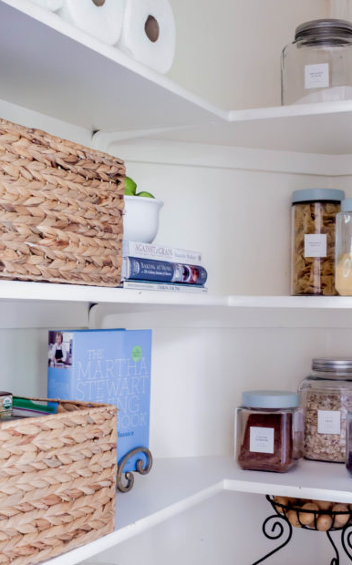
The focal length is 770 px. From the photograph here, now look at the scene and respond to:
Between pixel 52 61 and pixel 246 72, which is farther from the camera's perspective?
pixel 246 72

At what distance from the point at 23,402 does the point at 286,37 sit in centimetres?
118

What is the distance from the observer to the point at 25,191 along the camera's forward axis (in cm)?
94

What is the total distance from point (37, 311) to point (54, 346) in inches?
7.0

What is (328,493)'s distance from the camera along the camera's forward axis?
1.47m

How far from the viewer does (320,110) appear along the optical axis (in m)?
1.49

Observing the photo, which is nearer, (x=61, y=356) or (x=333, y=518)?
(x=61, y=356)

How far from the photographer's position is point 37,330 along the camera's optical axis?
146 centimetres

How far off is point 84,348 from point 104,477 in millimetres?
284

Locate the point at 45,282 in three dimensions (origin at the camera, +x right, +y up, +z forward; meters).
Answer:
(-0.17, 0.00, 1.01)

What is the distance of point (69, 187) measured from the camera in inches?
41.0

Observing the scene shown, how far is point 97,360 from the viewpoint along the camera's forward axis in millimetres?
1333

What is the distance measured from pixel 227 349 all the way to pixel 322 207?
409 millimetres

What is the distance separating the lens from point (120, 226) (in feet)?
3.89

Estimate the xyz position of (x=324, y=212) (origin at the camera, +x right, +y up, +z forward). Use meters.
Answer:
(0.32, 0.15, 1.67)

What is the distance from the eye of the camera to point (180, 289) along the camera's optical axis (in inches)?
55.7

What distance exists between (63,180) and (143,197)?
36 centimetres

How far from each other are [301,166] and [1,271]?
44.1 inches

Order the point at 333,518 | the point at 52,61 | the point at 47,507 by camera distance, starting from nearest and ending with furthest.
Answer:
the point at 47,507 < the point at 52,61 < the point at 333,518

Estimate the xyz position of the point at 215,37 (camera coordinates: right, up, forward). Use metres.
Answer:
(0.09, 0.58, 1.84)

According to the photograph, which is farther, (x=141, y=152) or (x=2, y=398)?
(x=141, y=152)

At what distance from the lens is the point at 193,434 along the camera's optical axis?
1.80 m

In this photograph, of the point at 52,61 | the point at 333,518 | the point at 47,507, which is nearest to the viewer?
the point at 47,507
